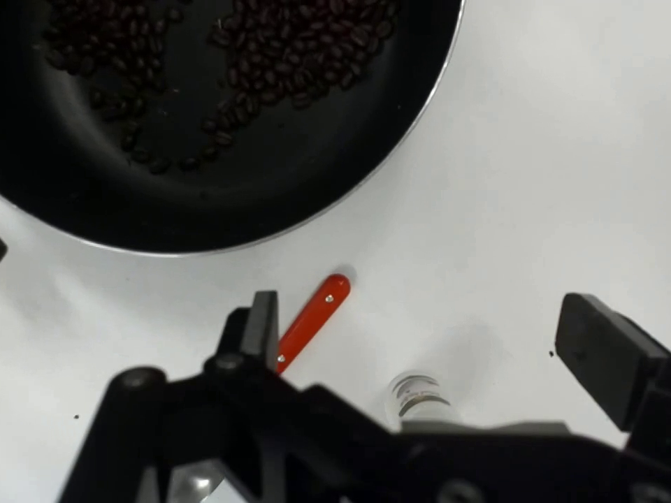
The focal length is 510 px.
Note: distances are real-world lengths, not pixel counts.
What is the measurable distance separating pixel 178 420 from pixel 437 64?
0.664 ft

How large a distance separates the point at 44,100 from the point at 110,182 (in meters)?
0.063

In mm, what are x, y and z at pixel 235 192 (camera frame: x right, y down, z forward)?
(-65, -39, 333)

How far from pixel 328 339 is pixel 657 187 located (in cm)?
23.3

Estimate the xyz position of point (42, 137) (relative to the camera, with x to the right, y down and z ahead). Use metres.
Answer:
(-0.176, -0.068, 0.302)

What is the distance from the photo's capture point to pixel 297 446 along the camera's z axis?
8.8 cm

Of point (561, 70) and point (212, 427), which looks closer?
point (212, 427)

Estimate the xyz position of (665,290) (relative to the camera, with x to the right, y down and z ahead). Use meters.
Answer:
(0.213, 0.025, 0.338)

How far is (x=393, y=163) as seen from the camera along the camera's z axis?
0.331 m

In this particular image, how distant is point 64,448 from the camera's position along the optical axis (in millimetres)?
354

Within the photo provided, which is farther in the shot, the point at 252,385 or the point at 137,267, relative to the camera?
the point at 137,267

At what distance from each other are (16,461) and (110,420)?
0.344 meters

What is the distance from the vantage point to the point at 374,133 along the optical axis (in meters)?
0.305

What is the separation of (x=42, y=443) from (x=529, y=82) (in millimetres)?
410

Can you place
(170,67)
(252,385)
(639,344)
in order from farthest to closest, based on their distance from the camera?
(170,67) > (639,344) > (252,385)

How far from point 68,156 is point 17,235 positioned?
75 mm

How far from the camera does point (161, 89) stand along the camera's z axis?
32.3 centimetres

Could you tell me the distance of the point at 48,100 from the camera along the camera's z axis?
0.314m

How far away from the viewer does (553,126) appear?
330 mm

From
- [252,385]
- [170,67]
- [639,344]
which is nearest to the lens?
[252,385]

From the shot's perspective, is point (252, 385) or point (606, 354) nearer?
point (252, 385)

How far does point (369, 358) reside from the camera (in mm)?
344

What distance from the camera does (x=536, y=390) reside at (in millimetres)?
344
